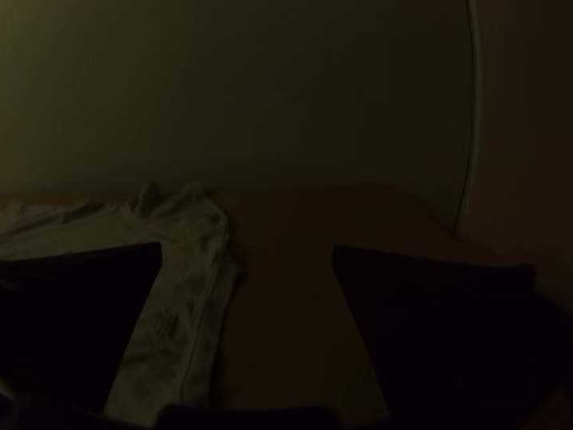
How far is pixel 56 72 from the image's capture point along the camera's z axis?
42.7 centimetres

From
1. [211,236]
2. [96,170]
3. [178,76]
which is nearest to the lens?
[211,236]

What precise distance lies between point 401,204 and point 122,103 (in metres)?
0.618

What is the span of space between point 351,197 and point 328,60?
27.8 cm

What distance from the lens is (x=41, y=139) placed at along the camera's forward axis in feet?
1.639

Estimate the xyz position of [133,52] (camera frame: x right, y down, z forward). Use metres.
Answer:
(-0.320, -0.342, 0.440)

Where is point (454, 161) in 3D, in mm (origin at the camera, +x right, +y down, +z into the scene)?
(444, -123, 611)

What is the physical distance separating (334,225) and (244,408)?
30.2cm

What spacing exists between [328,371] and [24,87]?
90.6cm

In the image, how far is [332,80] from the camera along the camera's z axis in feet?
1.647

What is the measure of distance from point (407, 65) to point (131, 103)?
61.9 centimetres

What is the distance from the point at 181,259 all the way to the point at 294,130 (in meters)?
0.351

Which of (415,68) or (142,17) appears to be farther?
(415,68)

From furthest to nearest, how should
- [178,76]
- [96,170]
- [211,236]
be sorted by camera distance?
[96,170] > [178,76] > [211,236]

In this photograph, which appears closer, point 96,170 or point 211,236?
point 211,236

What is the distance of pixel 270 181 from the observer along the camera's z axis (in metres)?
0.591

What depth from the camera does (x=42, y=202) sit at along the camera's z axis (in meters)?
0.486

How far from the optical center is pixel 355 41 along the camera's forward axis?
0.466 metres

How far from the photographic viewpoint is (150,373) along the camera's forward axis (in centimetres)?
17.8

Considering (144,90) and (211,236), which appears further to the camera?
(144,90)

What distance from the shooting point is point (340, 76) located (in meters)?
0.499

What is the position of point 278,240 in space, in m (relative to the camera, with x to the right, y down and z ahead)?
(-0.011, 0.036, 0.382)

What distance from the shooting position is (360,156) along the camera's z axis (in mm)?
580
